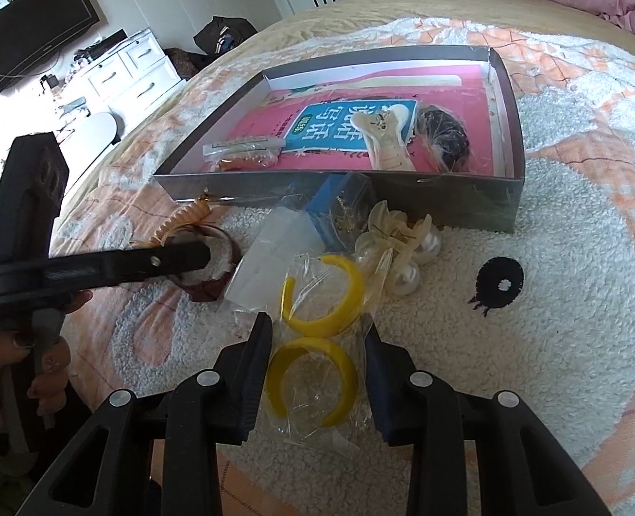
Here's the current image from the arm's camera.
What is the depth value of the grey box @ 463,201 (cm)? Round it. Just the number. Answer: 14
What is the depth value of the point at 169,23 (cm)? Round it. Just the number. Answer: 143
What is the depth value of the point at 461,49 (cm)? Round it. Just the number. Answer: 23
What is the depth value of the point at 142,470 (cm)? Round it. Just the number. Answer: 5
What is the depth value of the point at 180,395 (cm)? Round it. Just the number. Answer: 7
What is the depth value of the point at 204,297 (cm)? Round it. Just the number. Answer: 18
